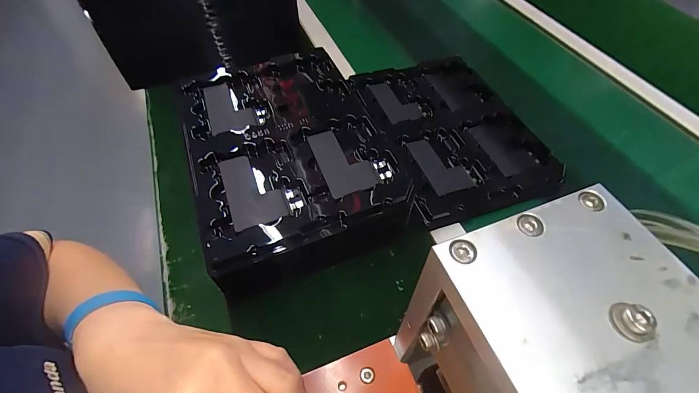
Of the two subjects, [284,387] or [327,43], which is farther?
[327,43]

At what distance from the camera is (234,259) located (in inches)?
12.05

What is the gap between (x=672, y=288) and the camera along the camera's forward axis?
4.56 inches

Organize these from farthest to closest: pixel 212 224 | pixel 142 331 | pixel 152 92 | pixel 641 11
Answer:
pixel 641 11
pixel 152 92
pixel 212 224
pixel 142 331

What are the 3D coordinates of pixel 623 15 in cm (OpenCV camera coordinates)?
(57.3, -38.0, 70.6)

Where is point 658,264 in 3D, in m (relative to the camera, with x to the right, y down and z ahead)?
(0.109, 0.024, 0.121)

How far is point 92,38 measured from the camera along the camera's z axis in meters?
0.54

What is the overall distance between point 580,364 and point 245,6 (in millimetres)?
682

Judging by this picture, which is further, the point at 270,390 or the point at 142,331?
the point at 142,331

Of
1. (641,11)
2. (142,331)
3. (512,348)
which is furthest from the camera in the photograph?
(641,11)

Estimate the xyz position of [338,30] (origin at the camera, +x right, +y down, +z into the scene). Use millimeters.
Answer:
(-44, -640, 1310)

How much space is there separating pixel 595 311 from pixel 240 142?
1.165ft

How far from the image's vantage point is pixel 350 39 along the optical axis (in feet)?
3.96

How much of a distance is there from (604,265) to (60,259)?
39.9 cm

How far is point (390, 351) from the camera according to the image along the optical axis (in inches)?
9.06

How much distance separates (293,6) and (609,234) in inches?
24.60

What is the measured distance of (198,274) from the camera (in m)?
0.38

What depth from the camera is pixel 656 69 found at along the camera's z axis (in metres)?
0.72

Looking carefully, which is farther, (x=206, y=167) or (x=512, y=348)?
(x=206, y=167)

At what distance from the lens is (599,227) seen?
130mm

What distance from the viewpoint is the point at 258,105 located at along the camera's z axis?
1.405ft

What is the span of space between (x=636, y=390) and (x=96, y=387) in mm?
249

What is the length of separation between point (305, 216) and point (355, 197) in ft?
0.17
